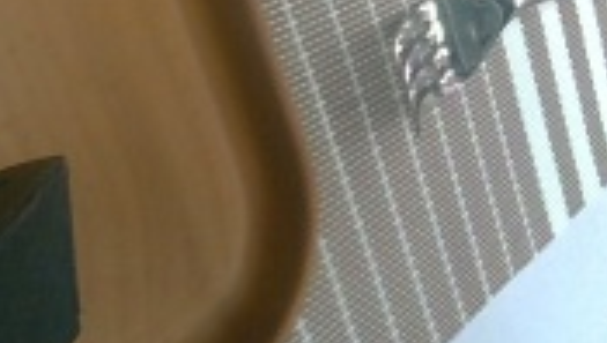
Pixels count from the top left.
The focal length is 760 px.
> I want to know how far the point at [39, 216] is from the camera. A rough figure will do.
Its depth is about 8 centimetres.
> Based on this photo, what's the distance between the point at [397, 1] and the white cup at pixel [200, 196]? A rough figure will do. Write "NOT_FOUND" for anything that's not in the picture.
NOT_FOUND
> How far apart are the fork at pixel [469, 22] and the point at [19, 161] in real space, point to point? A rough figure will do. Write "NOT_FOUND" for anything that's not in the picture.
I get 13 centimetres.
